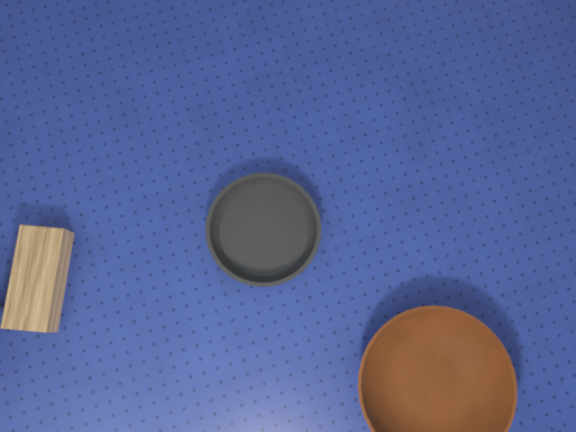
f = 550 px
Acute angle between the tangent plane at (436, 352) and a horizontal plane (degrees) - 2 deg
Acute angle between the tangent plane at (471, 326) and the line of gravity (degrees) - 27 deg
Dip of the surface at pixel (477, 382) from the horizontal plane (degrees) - 35 deg
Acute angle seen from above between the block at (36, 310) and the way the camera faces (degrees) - 0 deg
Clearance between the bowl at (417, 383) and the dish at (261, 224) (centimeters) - 9.3 cm
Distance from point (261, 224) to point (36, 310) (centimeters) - 23.6 cm
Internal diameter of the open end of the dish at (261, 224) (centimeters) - 11.0 cm
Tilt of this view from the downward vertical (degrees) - 11 deg
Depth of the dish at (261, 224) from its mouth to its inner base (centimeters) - 1.9 cm
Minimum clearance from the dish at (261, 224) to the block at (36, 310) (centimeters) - 14.0 cm
